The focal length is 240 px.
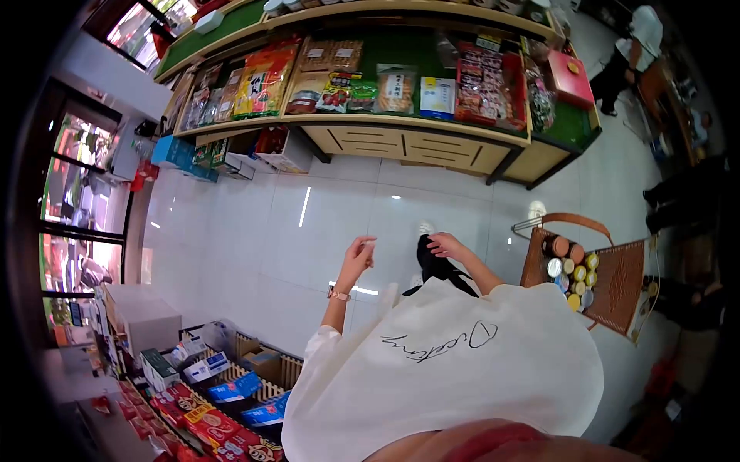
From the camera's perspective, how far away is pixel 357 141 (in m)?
1.270

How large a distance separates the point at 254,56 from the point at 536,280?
2010 millimetres

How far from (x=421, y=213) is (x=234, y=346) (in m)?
1.730

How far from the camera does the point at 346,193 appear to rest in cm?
156.5

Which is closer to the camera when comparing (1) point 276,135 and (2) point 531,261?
(2) point 531,261

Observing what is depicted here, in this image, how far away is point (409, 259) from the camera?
4.781ft

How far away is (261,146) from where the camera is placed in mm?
1364

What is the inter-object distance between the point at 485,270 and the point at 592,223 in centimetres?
78.5

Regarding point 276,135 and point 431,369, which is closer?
point 431,369

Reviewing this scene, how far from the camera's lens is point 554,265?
0.852 metres

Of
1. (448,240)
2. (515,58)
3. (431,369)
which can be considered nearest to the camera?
(431,369)

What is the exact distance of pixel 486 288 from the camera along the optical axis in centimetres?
48.0

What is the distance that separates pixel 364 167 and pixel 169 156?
61.81 inches

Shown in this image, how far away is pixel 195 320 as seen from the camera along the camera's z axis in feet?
5.281

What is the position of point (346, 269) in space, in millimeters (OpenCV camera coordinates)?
(-68, 87, 537)

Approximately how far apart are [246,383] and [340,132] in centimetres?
152.9

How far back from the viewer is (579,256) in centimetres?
80.0

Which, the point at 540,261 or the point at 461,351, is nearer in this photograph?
the point at 461,351

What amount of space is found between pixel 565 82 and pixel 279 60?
1.639 meters

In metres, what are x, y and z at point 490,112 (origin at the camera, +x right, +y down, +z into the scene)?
(0.483, -0.502, 0.819)

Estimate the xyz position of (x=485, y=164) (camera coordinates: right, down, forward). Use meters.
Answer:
(0.626, -0.382, 1.203)

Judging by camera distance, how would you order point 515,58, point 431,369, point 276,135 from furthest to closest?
point 276,135
point 515,58
point 431,369

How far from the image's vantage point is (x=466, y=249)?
0.586 meters
